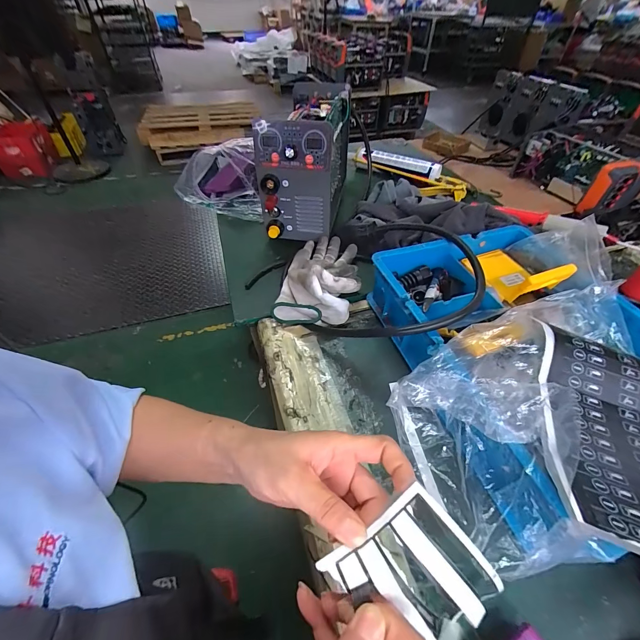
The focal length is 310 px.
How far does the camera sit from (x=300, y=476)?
0.210 m

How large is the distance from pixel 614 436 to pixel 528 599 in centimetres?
15.9

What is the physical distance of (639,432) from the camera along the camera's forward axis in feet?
0.879

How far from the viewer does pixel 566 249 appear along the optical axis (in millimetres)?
435

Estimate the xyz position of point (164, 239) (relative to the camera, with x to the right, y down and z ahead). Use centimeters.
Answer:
(-102.7, -53.5, 203.1)

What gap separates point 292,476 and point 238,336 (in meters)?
1.229

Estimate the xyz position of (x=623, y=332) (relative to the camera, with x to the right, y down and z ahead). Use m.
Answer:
(0.358, 0.014, 0.363)

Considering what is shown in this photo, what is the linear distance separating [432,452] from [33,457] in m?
0.309

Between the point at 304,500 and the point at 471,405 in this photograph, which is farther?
the point at 471,405

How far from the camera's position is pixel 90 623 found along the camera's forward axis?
0.178 m

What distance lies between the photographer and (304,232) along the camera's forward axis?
1.925 feet

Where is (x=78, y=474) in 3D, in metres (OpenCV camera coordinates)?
(-0.170, 0.109, 0.216)

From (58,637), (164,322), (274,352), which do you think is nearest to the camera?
(58,637)

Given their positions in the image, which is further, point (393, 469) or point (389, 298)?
point (389, 298)

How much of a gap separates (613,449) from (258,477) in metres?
0.288

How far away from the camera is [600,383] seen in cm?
29.0

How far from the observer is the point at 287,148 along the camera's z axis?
0.468 m

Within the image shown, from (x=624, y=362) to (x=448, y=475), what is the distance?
0.666 feet

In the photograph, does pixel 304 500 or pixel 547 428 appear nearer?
pixel 304 500

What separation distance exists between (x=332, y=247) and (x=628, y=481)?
1.541 ft

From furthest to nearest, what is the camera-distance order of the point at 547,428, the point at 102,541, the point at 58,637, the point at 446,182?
the point at 446,182 → the point at 547,428 → the point at 102,541 → the point at 58,637

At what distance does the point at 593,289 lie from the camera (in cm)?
38.2

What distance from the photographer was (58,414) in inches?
8.39
